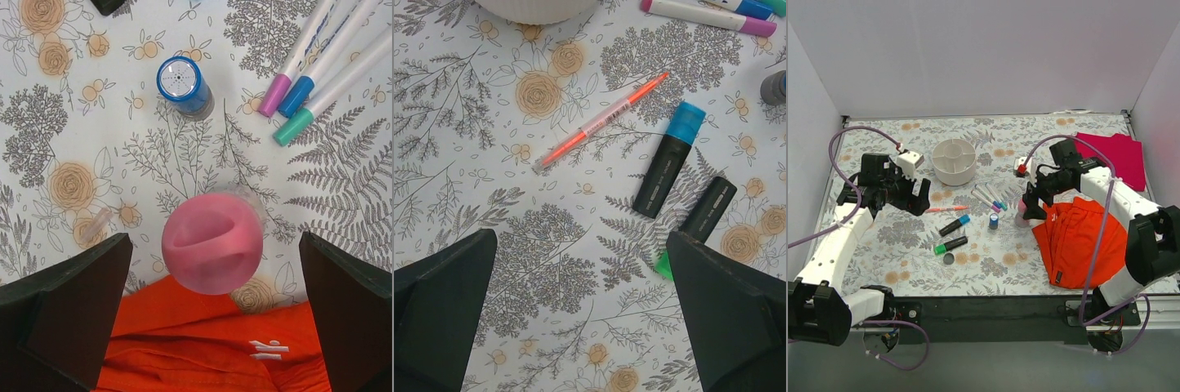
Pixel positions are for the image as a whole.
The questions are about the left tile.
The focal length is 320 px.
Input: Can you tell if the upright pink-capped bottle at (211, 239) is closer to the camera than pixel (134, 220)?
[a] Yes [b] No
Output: a
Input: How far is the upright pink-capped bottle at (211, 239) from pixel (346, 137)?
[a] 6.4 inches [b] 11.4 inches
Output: a
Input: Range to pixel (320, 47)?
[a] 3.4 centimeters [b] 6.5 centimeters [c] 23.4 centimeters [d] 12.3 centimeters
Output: c
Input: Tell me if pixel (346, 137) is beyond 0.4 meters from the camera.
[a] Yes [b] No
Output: b
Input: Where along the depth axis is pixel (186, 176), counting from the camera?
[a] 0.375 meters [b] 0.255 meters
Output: b
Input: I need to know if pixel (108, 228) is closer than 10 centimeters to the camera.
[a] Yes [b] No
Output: b
